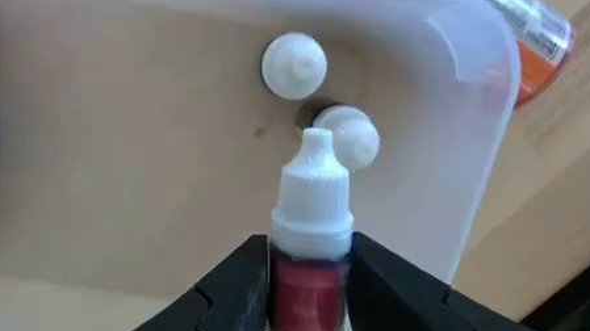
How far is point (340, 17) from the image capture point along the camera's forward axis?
0.496ft

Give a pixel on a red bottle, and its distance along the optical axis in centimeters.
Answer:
(309, 290), 8.9 centimeters

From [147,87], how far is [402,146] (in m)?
0.10

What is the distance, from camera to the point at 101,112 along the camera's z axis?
0.14 metres

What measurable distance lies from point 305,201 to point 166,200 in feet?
0.28

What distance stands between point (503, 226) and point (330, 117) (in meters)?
0.10

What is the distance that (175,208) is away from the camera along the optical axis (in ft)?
0.52

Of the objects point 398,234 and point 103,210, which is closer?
point 103,210

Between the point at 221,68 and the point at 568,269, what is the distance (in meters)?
0.17

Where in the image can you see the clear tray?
[460, 80]

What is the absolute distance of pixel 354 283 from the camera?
0.305 feet

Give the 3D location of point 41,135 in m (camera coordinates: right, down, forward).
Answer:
(-0.091, -0.011, 0.143)

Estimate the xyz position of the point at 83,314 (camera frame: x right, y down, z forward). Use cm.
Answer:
(-8.6, 6.0, 16.2)

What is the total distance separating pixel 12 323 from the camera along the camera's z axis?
0.519 feet

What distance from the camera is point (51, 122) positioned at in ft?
0.47

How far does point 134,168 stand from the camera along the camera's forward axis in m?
0.15

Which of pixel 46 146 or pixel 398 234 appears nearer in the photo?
pixel 46 146

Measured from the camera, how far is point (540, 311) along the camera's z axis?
0.20m

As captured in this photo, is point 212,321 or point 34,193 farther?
point 34,193
